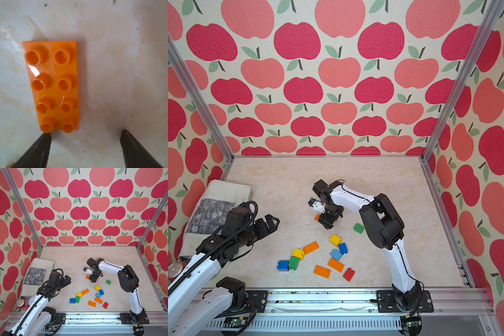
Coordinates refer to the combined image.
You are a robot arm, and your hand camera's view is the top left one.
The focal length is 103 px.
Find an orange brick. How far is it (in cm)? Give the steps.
Location: (53, 85)
Opposite edges: (31, 87), (78, 86)
Span in the image = √((78 − 31)² + (87 − 86)²) = 47 px
Real span ≈ 3.1 cm
Depth = focal length × real span ÷ span in the image = 103 × 3.1 ÷ 47 = 6.8 cm
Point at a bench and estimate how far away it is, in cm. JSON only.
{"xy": [160, 53], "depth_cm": 7.2}
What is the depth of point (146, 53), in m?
0.072
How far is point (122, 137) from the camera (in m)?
0.095
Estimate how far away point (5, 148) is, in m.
0.106
